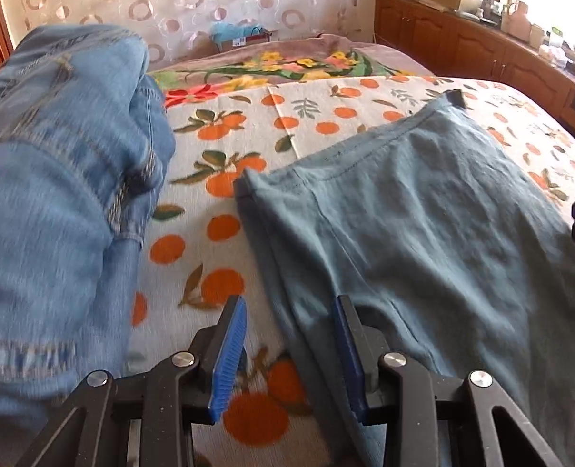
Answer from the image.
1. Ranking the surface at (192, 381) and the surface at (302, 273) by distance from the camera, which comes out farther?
the surface at (302, 273)
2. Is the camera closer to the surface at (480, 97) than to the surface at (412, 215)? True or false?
false
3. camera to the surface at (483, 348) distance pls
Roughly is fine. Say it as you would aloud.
ten centimetres
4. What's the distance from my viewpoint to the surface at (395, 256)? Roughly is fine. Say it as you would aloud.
thirteen centimetres
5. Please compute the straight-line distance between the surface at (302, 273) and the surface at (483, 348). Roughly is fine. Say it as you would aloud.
nine centimetres
